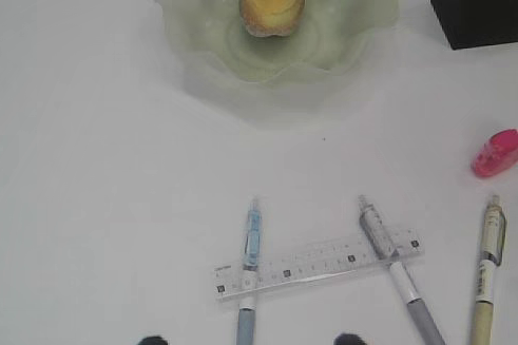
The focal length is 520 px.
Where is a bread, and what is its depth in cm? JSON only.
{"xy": [266, 18], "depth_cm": 45.3}
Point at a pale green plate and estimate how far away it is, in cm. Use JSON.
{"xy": [205, 29], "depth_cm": 50.6}
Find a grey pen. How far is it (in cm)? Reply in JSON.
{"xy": [379, 236], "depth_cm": 39.6}
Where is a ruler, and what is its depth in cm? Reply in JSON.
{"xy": [346, 255], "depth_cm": 38.9}
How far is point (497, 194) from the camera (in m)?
0.42
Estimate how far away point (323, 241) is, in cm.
39.8
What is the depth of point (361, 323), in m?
0.38
